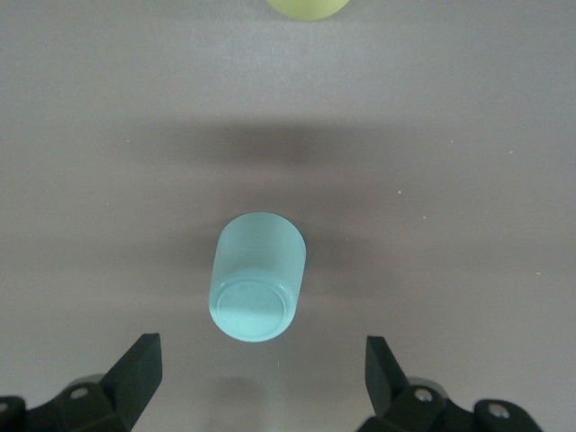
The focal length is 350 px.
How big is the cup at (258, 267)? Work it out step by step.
True size ≈ 10.1 cm
Edge pixels: (245, 341), (268, 213)
Apparent size = √((268 - 245)² + (341 - 213)²) = 130 px
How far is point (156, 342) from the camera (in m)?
0.14
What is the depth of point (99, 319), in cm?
32.2
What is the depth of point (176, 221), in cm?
29.0
